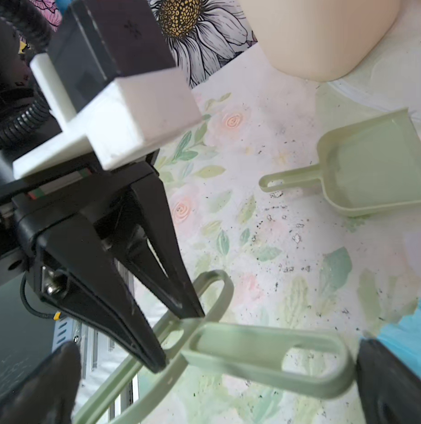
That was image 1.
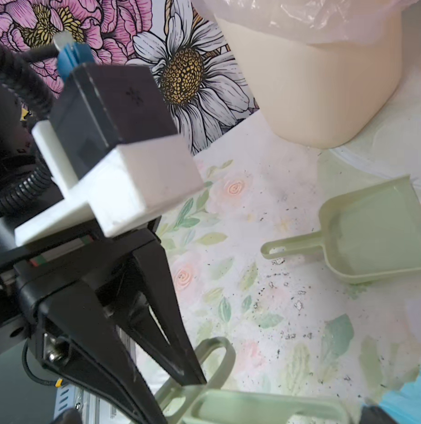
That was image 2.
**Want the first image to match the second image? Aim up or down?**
up

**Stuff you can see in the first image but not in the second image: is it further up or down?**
down

